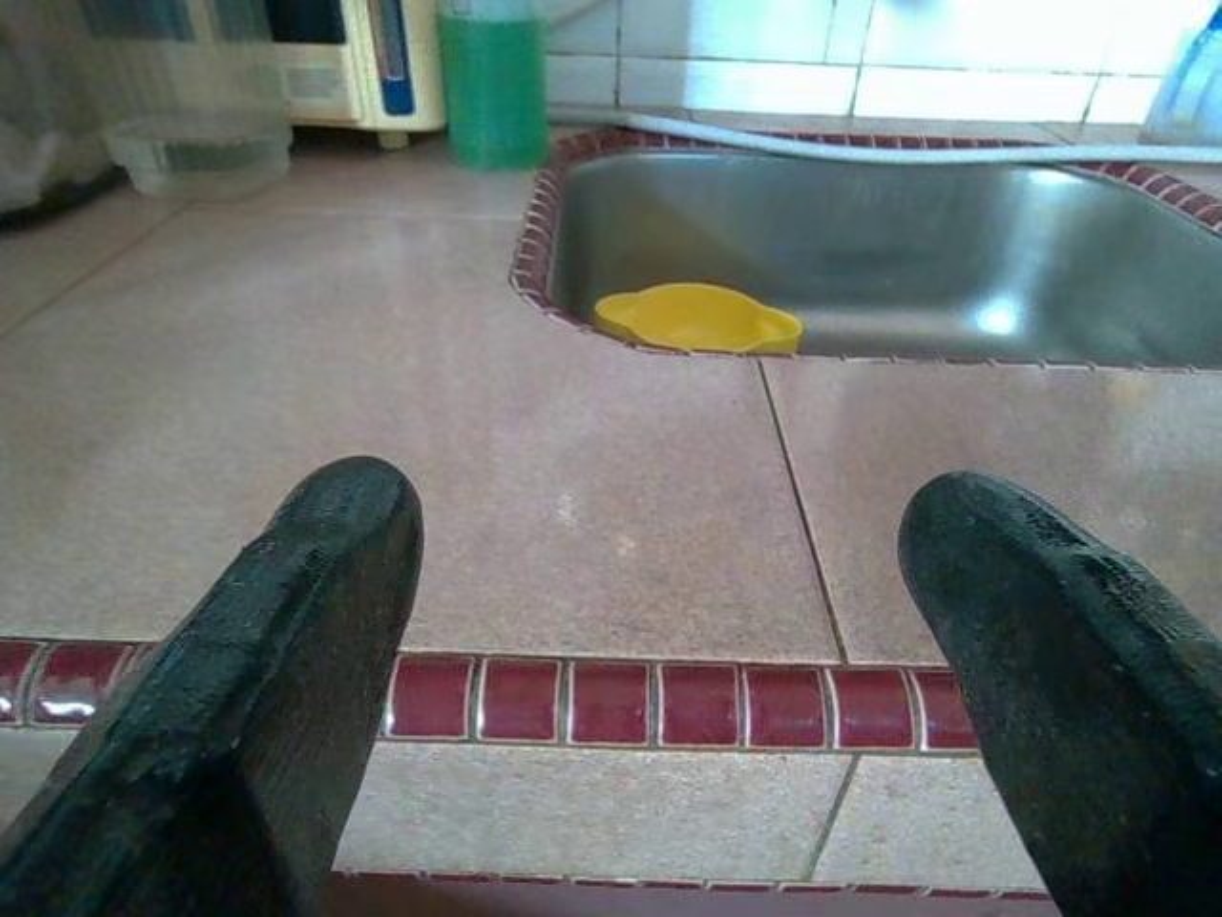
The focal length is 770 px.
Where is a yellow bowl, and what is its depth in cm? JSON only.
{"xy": [684, 316], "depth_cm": 55.0}
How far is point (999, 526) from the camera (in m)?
0.08
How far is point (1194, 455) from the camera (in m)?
0.24
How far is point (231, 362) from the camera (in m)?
0.28
